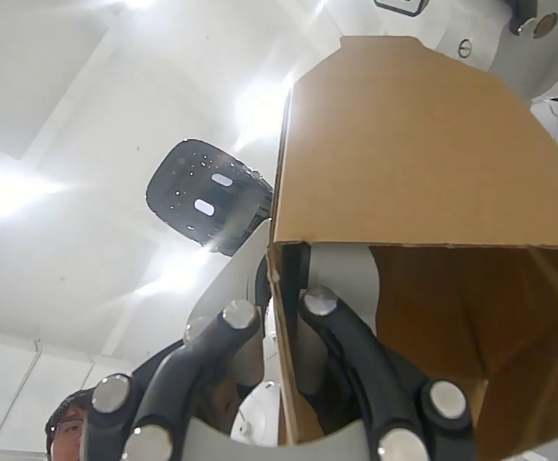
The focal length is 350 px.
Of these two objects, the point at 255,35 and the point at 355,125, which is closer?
the point at 355,125

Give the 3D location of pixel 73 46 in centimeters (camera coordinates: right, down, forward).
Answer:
(-211.3, -190.9, 339.6)

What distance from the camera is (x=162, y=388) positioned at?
6.8 centimetres

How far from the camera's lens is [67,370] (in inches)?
173.69

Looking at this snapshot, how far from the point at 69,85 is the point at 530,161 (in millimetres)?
4360

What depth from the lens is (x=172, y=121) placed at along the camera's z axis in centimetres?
394.0

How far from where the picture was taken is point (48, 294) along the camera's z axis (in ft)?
13.51

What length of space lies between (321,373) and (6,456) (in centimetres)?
643.3

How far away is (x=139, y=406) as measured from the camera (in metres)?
0.07

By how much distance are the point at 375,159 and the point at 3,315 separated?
5.22 meters

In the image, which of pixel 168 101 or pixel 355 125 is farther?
pixel 168 101

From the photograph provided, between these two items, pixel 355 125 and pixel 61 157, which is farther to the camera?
pixel 61 157

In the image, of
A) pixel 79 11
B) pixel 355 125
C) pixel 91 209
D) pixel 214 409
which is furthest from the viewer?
pixel 91 209

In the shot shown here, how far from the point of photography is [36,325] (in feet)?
13.73

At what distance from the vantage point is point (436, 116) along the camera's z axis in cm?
11.8

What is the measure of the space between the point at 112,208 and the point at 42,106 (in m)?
1.31

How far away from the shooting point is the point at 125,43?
3.51 meters

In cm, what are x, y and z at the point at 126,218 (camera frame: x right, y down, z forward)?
(-181.5, -15.0, 414.7)

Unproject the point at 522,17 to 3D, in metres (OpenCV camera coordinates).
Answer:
(0.098, -0.085, 0.134)

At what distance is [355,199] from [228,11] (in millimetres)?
4405

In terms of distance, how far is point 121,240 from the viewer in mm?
4225

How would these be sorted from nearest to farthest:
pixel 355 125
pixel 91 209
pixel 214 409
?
pixel 214 409, pixel 355 125, pixel 91 209

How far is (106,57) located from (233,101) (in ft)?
4.74
